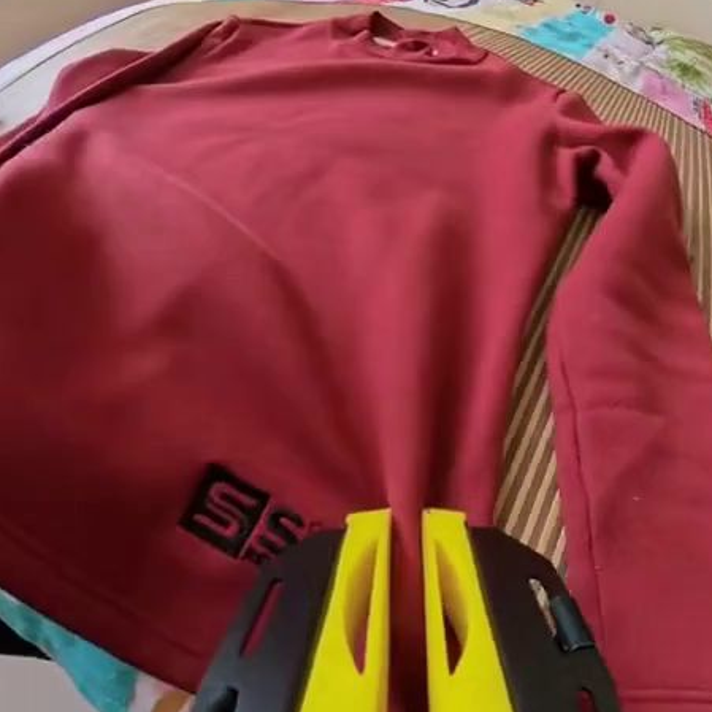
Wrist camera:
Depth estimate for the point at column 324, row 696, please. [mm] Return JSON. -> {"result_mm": 58}
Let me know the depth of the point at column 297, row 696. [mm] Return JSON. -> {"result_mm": 58}
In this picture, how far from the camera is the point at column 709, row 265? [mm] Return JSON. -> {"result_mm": 328}
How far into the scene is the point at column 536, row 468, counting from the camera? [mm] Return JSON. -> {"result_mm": 182}
